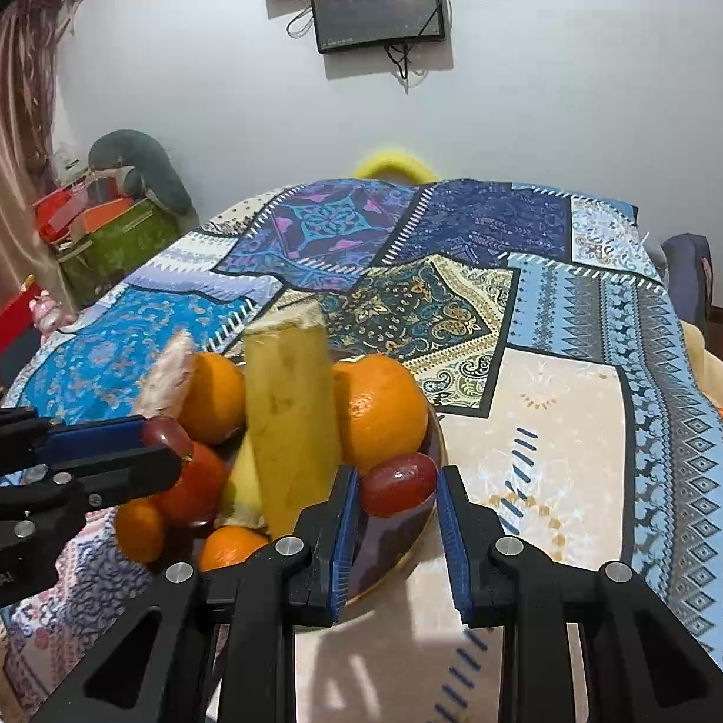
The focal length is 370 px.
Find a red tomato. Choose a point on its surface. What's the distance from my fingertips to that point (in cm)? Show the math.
Where the fingertips would meet: pixel (396, 490), depth ≈ 12.9 cm
Red tomato: pixel (399, 482), depth ≈ 11.7 cm
Forward = object depth − fingertip depth = 11.7 − 12.9 = -1.2 cm
Right of the fingertips ≈ 0.1 cm
Down from the fingertips ≈ -0.6 cm
Total distance = √(forward² + right² + down²) = √((-1.2)² + 0.1² + (-0.6)²) = 1.3 cm
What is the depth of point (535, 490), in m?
0.180
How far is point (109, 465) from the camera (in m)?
0.093
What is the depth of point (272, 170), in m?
1.141
